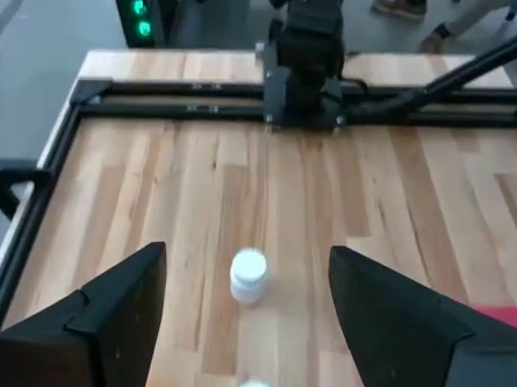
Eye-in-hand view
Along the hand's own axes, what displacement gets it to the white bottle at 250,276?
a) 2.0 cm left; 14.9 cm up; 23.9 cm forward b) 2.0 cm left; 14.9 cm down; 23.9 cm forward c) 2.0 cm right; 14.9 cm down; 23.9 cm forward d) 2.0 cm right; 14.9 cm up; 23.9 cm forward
c
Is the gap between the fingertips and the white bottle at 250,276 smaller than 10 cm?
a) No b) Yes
a
